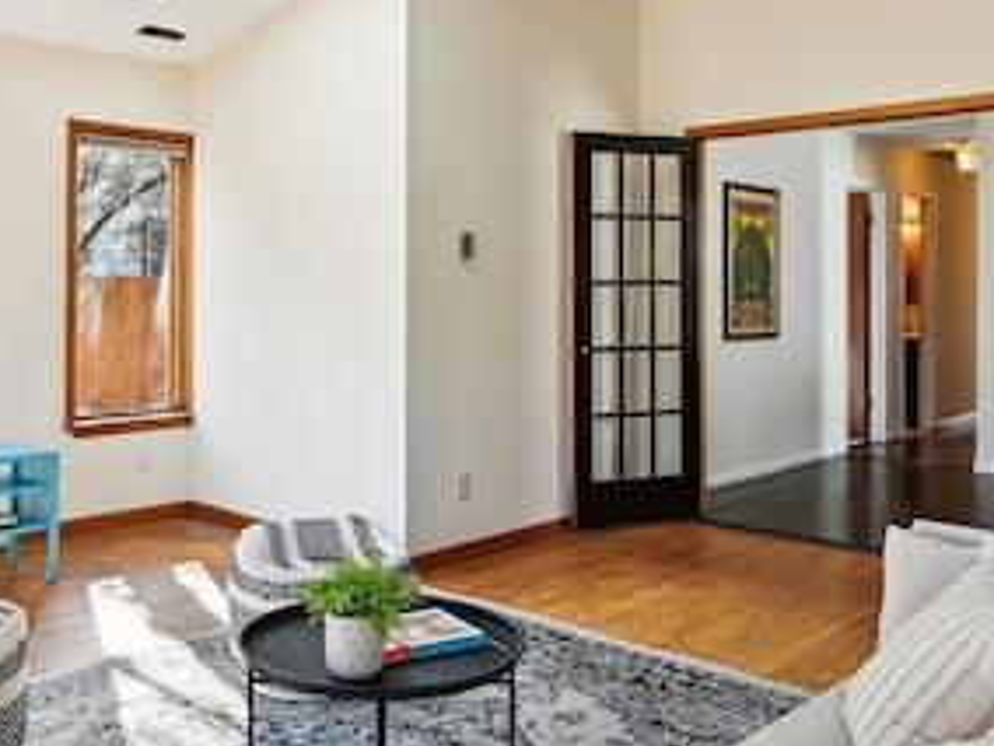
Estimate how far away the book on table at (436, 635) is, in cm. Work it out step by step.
Opposite edges: (383, 650), (485, 633)
True size ≈ 24.3 cm
Size in pixels = √((485 - 383)² + (650 - 633)²) = 103 px
Focal length ≈ 1140 px
Depth = focal length × true size / size in pixels = 1140 × 24.3 / 103 = 269.0 cm
